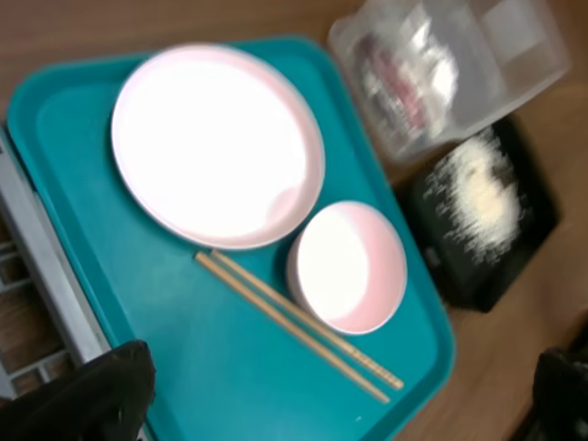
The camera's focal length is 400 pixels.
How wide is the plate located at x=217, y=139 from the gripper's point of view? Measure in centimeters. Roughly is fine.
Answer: 18
